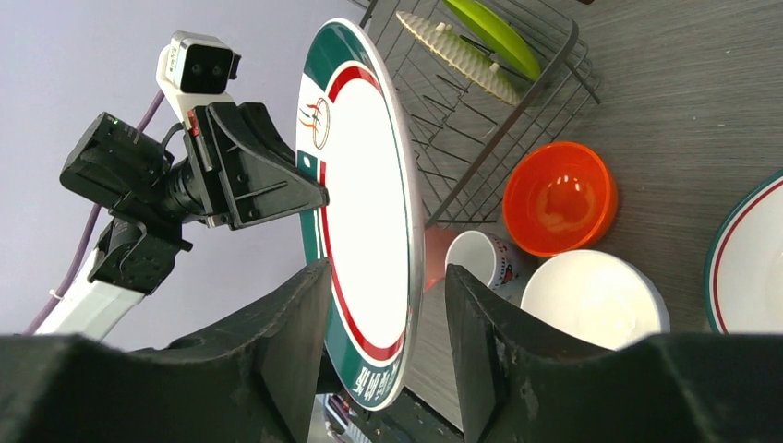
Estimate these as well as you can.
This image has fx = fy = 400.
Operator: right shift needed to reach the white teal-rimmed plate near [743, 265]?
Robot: yes
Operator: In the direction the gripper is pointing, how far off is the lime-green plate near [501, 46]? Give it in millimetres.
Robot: 305 millimetres
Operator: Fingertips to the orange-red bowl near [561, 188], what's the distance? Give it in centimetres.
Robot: 31.2 centimetres
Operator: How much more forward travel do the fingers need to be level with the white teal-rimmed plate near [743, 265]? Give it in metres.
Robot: 0.079 metres
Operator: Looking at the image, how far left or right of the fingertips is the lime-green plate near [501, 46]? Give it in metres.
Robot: right: 0.109 metres
